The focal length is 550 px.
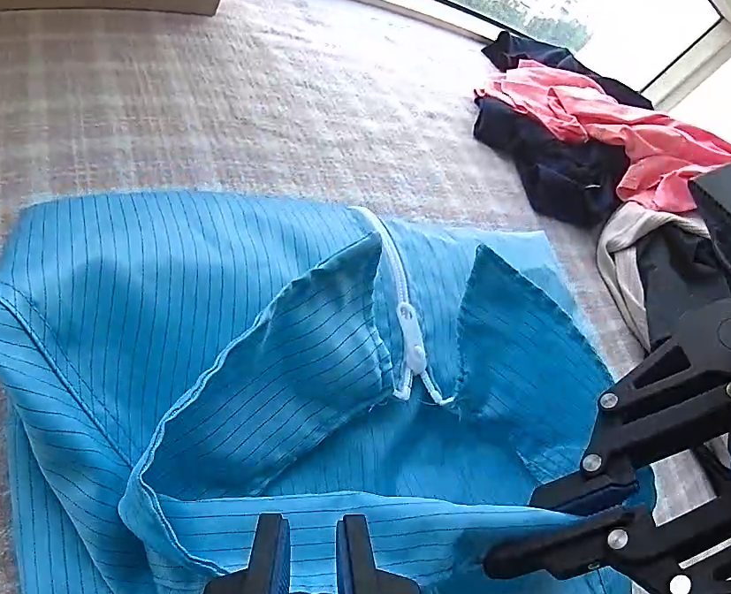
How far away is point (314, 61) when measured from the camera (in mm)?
431

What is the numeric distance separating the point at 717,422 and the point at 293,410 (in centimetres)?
15.7

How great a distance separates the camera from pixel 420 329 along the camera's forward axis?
0.810ft

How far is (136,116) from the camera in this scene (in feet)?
0.976

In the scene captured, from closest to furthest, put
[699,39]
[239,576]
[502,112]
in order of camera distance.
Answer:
[239,576]
[502,112]
[699,39]

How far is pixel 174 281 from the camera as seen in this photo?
0.631 feet

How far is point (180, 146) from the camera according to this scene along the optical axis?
30.1 centimetres

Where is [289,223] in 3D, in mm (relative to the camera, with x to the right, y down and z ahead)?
(-34, -34, 244)

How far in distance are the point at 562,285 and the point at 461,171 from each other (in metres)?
0.160

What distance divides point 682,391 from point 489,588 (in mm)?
121

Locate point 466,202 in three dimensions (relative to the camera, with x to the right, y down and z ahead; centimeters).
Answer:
(8.0, -7.6, 42.1)

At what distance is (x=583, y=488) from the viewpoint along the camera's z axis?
0.169 meters

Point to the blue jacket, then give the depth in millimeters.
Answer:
(167,354), 181 millimeters

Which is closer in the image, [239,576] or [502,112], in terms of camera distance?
[239,576]

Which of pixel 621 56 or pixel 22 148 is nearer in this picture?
pixel 22 148

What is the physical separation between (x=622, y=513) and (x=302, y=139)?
0.300 m

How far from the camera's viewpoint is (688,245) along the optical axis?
0.463m

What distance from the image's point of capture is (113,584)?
0.145m
